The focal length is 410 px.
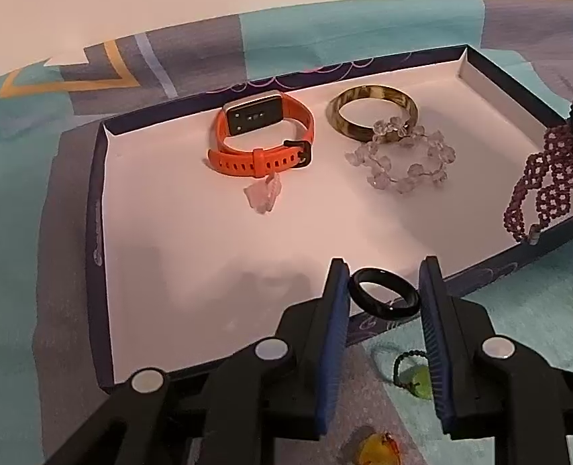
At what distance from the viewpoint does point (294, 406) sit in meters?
0.075

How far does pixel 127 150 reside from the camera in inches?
10.64

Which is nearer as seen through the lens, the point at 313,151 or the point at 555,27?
the point at 313,151

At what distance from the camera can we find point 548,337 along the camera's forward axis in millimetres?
167

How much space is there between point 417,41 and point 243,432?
38.8cm

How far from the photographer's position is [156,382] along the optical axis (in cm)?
7.8

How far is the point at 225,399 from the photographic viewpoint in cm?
7.3

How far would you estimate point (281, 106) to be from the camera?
10.83 inches

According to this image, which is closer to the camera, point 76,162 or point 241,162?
point 241,162

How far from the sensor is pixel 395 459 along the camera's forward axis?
0.140 meters

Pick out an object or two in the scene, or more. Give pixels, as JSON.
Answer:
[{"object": "black ring", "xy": [383, 295]}, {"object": "purple bracelet", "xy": [546, 180]}]

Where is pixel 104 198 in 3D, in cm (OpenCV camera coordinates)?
(-11.1, -1.6, 23.1)

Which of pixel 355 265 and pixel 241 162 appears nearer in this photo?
pixel 355 265

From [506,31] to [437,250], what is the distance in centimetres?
32.2

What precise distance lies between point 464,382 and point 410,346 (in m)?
0.110

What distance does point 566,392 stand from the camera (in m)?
0.064

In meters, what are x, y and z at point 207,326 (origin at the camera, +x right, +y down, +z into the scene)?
(-0.039, 0.045, 0.192)

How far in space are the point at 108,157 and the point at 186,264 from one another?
4.02 inches
